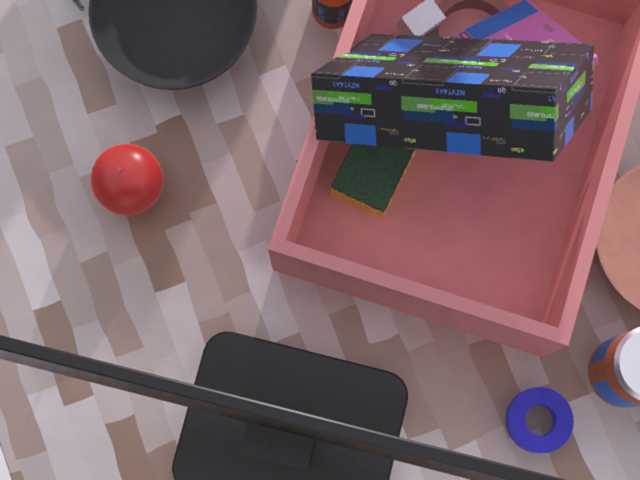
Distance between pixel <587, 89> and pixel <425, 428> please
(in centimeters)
38.1
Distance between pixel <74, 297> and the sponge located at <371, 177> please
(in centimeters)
34.1
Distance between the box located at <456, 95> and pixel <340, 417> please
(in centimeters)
36.1
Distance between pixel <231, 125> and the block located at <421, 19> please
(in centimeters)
23.6
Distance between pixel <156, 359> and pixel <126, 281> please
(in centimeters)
9.0
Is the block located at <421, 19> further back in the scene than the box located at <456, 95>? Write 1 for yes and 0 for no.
1
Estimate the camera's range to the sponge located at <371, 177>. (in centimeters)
112.2
